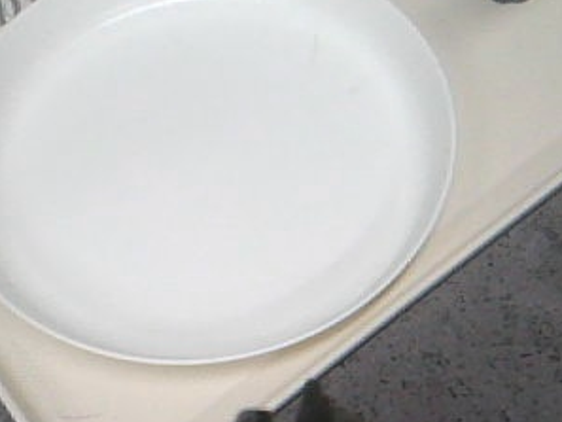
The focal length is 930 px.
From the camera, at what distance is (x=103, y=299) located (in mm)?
322

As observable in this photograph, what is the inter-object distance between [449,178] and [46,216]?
0.480ft

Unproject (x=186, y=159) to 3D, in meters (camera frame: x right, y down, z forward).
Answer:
(-0.036, -0.019, 0.352)

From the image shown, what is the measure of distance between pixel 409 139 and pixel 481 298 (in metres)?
0.067

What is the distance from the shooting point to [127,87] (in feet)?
1.222

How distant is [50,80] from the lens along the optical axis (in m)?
0.373

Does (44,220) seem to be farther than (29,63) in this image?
No

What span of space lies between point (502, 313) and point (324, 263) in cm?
6.4

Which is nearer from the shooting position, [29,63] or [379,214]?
[379,214]

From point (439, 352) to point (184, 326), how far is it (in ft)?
0.286

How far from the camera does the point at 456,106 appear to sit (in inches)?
14.26

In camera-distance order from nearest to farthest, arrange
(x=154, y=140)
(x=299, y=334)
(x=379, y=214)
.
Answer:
1. (x=299, y=334)
2. (x=379, y=214)
3. (x=154, y=140)

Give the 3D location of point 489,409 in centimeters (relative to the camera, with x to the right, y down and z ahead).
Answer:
(6.8, 6.5, 29.8)

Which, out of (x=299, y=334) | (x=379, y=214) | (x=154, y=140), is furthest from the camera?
(x=154, y=140)

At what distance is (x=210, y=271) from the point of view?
32.6cm

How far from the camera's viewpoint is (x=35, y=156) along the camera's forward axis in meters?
0.357

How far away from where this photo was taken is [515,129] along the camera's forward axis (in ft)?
1.163

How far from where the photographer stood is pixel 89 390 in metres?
0.307

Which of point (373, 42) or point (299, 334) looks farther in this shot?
point (373, 42)

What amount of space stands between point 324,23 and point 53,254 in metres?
0.142

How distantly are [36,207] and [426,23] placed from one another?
17.3 centimetres

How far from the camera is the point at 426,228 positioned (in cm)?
31.6

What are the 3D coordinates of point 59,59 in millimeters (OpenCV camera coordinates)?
(-88, -60, 377)
